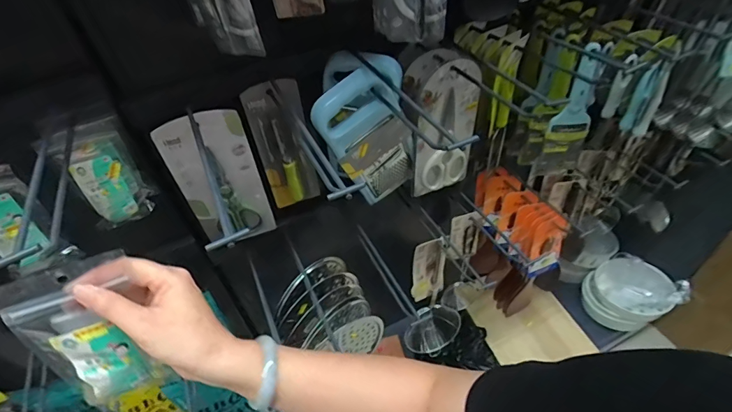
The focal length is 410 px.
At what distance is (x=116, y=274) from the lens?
32.2 cm

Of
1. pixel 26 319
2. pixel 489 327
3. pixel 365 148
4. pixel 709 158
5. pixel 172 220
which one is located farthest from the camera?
pixel 489 327

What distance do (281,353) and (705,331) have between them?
1.77 m

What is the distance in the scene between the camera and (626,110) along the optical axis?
2.653ft

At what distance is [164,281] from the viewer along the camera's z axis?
33.1 centimetres

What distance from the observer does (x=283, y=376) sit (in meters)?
0.35

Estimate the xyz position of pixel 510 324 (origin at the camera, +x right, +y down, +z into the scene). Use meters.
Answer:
(0.518, 0.423, 1.458)

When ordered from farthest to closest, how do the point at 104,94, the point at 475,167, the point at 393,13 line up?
the point at 475,167 > the point at 104,94 > the point at 393,13

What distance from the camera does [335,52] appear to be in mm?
622

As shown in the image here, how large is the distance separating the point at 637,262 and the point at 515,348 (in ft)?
1.98

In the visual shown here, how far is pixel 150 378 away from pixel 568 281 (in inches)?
66.48

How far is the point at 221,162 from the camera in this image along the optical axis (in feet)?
2.08

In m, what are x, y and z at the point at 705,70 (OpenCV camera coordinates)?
(0.845, -0.338, 1.017)

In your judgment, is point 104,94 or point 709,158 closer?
point 104,94

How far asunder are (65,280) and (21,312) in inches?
1.48

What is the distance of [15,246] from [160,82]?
11.94 inches

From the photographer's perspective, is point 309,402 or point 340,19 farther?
point 340,19

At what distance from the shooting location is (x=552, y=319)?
1.51 metres

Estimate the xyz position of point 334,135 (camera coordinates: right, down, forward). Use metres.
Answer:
(-0.046, -0.103, 0.597)

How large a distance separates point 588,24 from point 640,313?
1.17 metres

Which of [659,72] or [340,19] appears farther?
[659,72]

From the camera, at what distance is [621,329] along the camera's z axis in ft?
4.96

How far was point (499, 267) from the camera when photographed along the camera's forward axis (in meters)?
1.10
